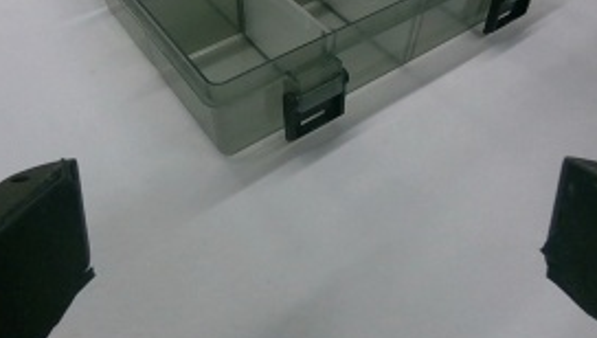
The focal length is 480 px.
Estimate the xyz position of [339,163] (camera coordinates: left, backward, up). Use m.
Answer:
(-0.016, -0.190, 0.002)

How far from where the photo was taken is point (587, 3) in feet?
0.850

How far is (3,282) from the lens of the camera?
0.066 m

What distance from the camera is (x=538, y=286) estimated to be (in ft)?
0.536

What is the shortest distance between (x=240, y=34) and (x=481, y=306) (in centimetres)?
15.8

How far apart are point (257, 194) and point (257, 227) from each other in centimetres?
1.4

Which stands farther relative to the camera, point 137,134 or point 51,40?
point 51,40

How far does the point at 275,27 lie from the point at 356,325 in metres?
0.122

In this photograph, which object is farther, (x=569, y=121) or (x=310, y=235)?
(x=569, y=121)

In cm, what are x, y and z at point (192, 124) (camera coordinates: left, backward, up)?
(4.5, -20.1, 1.9)

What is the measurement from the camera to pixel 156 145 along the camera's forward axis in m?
0.193

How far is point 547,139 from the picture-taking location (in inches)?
7.92

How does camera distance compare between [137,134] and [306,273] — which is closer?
[306,273]

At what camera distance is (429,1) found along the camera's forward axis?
18.9 cm

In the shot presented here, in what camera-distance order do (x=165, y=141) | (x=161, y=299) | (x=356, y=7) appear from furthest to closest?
(x=356, y=7), (x=165, y=141), (x=161, y=299)

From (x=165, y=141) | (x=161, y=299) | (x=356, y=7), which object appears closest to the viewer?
(x=161, y=299)

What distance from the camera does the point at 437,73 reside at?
8.74 inches

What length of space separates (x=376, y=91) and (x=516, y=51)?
0.254 ft

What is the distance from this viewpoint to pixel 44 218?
76mm

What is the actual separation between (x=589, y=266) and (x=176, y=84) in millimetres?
160

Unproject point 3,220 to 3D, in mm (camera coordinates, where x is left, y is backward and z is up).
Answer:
(43, -67, -7)

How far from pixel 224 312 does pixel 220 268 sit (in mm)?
15

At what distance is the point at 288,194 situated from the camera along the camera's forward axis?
0.181 metres
